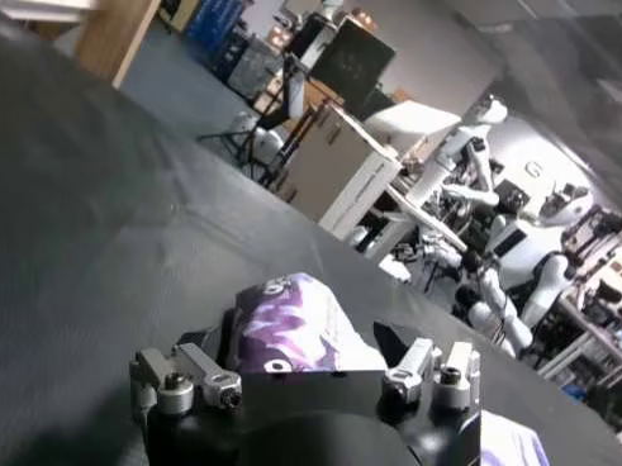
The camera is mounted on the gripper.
Q1. Checking: how far is point <449, 44> from my camera right now, in metres? Digits only.
A1. 6.10

Q2. How much distance separates the camera from the shirt at pixel <289, 332>, in metres? Digits only.
A2. 0.24

Q3. Depth reading at point <527, 384>, in metres? Digits only.
A3. 0.64

Q4. I'd like the distance from the camera to point <532, 299>. In metres, please. Digits only.
A4. 1.88

Q5. How far does the camera sit from point <256, 127>, in metres? Digits only.
A5. 3.64

Q6. Looking at this photo, would you say point <457, 302> is nearer to the camera than point <74, 440>? Answer yes or no.
A6. No.

